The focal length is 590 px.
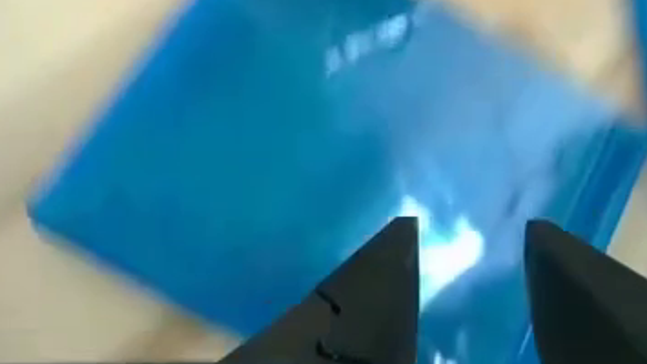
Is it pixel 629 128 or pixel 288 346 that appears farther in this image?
pixel 629 128

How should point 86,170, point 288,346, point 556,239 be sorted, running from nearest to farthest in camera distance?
1. point 288,346
2. point 556,239
3. point 86,170

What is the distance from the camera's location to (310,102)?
218mm

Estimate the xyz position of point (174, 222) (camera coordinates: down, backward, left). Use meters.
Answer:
(0.013, -0.207, 0.048)

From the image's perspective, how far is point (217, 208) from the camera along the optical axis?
210mm

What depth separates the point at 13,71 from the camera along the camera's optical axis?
8.26 inches

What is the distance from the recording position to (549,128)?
8.84 inches

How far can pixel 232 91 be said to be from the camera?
0.216 meters

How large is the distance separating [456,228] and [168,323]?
0.339 ft

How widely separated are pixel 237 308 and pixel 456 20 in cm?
13.7

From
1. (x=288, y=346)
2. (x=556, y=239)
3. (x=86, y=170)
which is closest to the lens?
(x=288, y=346)

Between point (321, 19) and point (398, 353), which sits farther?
point (321, 19)

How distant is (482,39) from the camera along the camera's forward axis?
9.18 inches

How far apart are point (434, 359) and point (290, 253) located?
0.063m

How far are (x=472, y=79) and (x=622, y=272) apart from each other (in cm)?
16.1

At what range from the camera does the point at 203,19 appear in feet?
0.713

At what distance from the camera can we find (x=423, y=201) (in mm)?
219

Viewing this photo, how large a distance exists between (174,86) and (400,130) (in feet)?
0.266

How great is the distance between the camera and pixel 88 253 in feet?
0.674

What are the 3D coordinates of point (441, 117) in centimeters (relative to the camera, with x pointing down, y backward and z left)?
(-2.5, -22.2, -4.6)

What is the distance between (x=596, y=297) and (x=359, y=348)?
32mm

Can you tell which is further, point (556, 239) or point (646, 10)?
point (646, 10)

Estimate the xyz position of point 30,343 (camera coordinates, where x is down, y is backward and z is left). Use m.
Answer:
(0.049, -0.201, 0.088)
